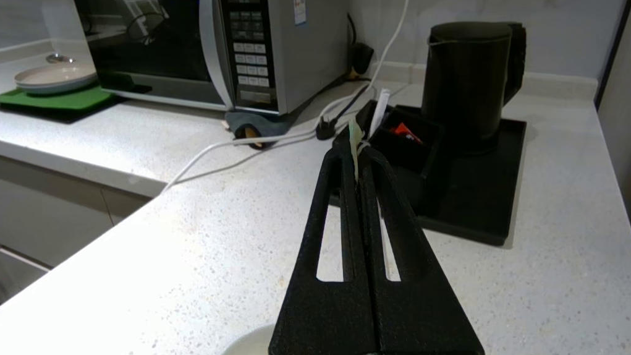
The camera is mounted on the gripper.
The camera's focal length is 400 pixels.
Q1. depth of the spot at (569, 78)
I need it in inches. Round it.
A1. Approx. 32 inches

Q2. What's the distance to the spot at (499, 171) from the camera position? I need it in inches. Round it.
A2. Approx. 23 inches

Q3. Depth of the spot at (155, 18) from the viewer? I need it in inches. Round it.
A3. Approx. 30 inches

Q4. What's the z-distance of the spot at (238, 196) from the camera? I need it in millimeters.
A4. Approx. 572 millimeters

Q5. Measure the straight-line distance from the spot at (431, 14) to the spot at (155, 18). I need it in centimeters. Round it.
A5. Approx. 57 centimeters

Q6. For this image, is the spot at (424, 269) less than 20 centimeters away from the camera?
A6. Yes

